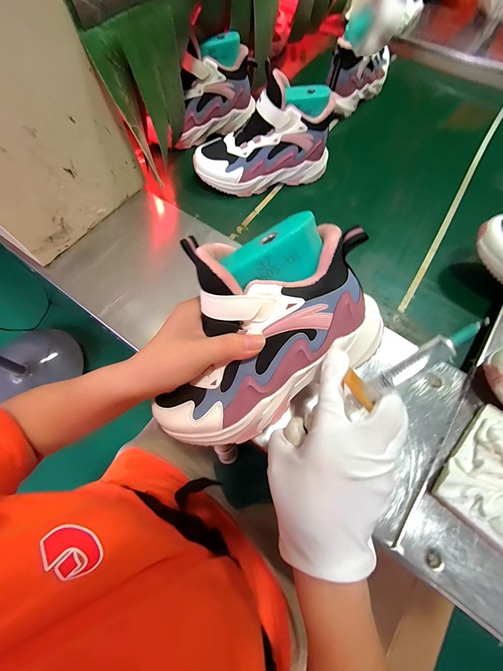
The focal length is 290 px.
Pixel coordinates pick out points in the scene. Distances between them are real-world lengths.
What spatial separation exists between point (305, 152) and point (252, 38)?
0.829 feet

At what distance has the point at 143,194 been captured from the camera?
53.5 cm

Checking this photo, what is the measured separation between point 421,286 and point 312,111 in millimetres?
350

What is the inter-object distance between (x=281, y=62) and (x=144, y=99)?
1.868ft

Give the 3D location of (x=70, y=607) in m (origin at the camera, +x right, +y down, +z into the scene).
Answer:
(-0.111, 0.167, 0.176)

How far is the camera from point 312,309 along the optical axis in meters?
0.24

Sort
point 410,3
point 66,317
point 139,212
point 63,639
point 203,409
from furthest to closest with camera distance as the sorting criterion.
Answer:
point 66,317 > point 410,3 > point 139,212 > point 203,409 > point 63,639

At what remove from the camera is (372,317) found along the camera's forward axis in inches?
10.77

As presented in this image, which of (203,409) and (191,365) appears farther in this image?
(203,409)

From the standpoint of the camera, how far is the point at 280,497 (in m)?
0.23

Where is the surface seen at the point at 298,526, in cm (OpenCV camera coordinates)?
(3.5, 14.3, 21.5)

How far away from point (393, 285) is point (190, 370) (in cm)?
39.0

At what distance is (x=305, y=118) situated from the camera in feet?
1.58

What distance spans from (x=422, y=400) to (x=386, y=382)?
185mm

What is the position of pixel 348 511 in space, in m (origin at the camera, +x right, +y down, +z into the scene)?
(0.069, 0.126, 0.204)

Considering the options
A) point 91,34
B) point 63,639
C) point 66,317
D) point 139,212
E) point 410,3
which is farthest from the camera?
point 66,317

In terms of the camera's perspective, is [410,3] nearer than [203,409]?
No

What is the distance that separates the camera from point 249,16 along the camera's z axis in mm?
517

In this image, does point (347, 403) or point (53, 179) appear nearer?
point (347, 403)

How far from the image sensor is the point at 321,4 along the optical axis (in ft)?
2.22

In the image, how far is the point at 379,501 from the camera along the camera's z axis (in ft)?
0.69

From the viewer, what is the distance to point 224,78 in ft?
1.82

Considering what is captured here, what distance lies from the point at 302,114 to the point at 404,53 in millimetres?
572
